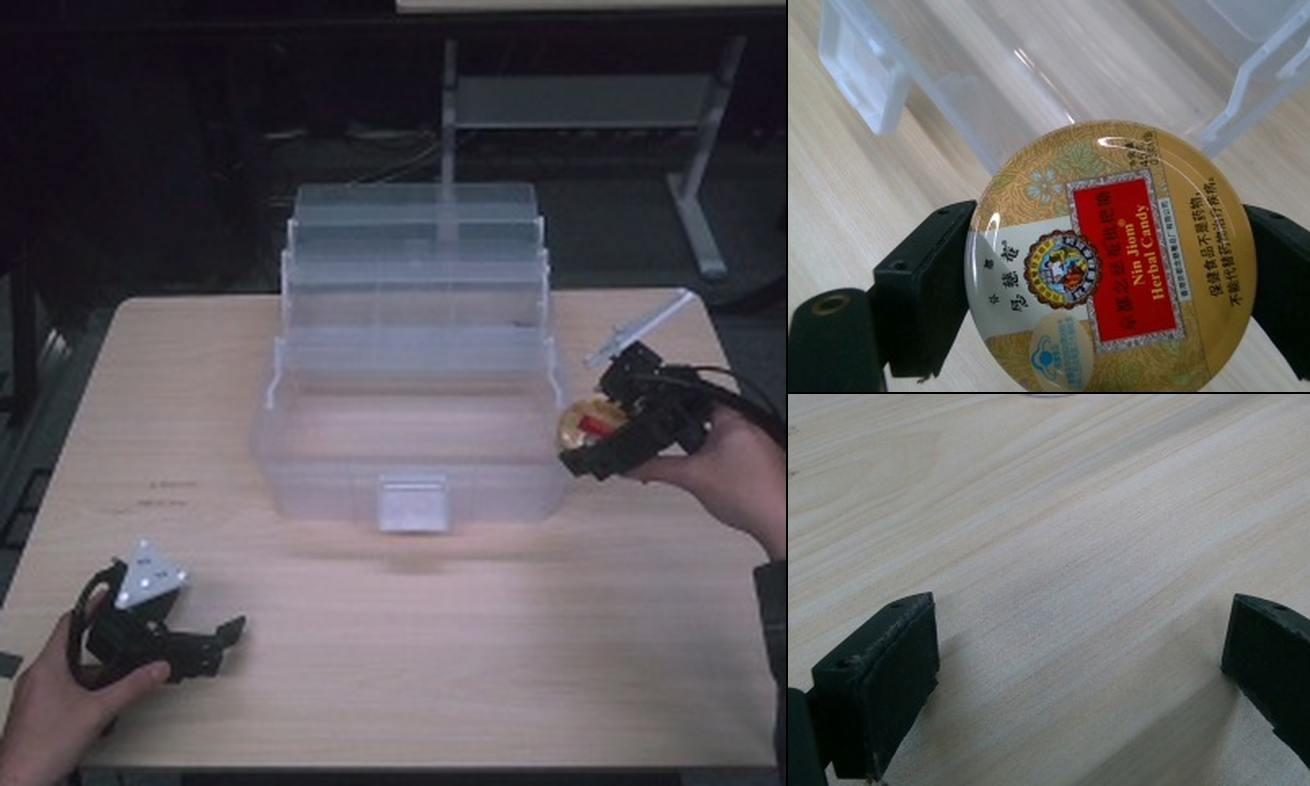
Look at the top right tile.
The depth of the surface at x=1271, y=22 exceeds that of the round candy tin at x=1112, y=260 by 203 millimetres.
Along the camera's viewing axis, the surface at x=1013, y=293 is 79 millimetres out.
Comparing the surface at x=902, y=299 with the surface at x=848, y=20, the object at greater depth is the surface at x=848, y=20.
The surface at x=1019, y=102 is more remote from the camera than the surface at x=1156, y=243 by 186 millimetres.
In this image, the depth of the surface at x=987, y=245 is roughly 81 millimetres.
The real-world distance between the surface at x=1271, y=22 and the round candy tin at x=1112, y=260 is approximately 308 millimetres.
